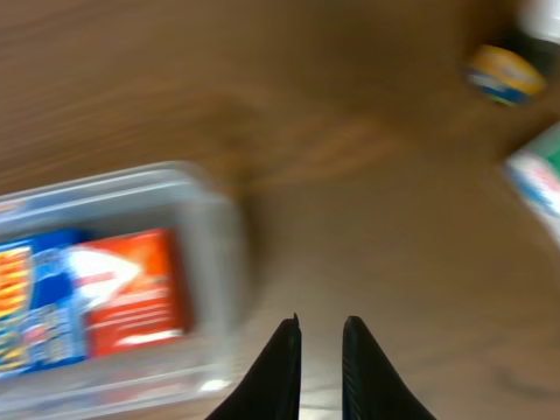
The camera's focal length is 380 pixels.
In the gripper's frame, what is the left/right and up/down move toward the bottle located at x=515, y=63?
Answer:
12.2 centimetres to the right / 5.6 centimetres up
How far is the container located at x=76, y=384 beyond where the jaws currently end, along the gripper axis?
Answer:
14.5 centimetres
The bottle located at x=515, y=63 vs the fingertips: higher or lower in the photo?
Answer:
higher
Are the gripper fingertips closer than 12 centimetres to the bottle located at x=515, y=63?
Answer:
no
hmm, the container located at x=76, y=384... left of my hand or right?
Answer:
left
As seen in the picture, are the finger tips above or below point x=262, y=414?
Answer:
above
